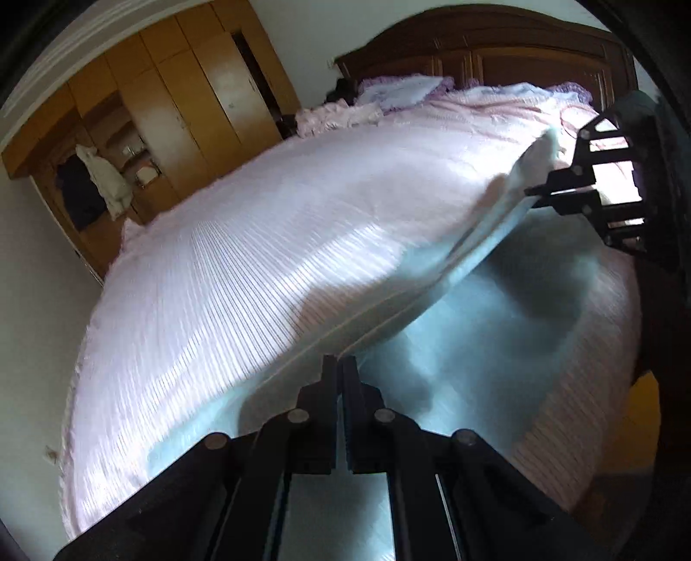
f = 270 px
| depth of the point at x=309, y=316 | 294 mm |
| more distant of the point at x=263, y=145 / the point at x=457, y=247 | the point at x=263, y=145 |
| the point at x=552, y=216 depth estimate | 266 mm |
